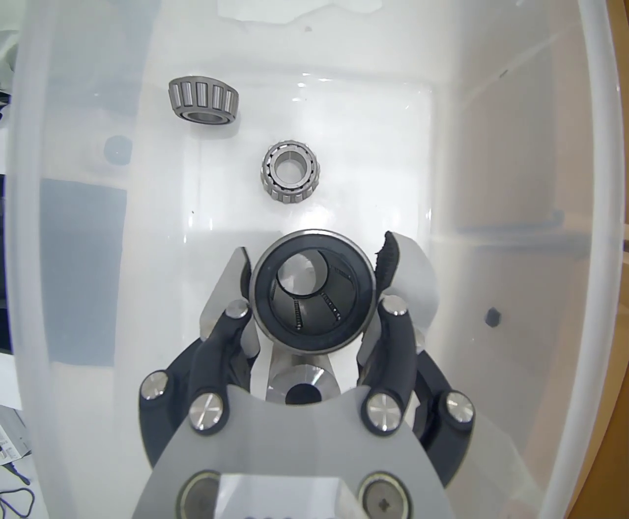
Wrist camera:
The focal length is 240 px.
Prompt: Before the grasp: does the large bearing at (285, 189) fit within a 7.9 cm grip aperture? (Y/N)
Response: Y

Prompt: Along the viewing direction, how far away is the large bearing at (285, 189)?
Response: 14.5 cm

